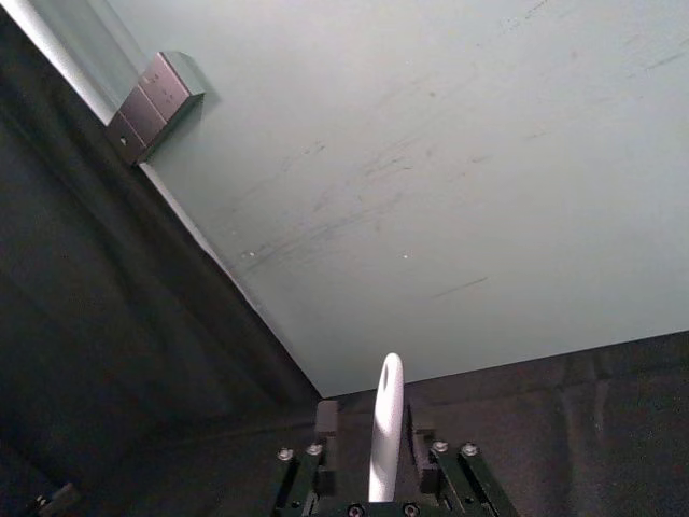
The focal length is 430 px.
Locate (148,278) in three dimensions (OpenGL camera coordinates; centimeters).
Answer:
(-42.3, -4.2, -91.2)

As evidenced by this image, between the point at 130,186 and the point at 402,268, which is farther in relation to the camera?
the point at 130,186

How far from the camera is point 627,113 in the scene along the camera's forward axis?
1.702ft

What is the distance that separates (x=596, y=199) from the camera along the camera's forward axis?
580mm

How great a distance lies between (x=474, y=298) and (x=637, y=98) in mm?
373

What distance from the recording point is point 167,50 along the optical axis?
75.4cm

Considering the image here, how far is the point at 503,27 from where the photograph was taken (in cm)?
53.0

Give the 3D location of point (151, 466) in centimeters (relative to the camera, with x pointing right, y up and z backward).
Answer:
(-32.0, -34.6, -69.8)

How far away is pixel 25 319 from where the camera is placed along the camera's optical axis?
78.7cm

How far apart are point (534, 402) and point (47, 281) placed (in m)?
0.872

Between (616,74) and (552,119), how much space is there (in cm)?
8.1

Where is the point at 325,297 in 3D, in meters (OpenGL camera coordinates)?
(-0.038, -0.081, -0.890)

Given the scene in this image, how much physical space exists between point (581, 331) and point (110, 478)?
869mm

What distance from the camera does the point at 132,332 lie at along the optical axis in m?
0.891

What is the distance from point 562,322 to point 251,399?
0.686 metres

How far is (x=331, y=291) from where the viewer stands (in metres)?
0.875

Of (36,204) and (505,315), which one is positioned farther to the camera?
(36,204)

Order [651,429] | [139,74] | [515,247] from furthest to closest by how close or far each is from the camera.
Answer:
[139,74] > [515,247] > [651,429]

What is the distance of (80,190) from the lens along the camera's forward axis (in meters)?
0.864

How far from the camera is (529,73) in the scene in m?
0.542

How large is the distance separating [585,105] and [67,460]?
3.422 feet

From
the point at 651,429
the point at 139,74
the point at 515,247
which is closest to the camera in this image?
the point at 651,429

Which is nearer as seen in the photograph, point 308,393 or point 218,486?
point 218,486
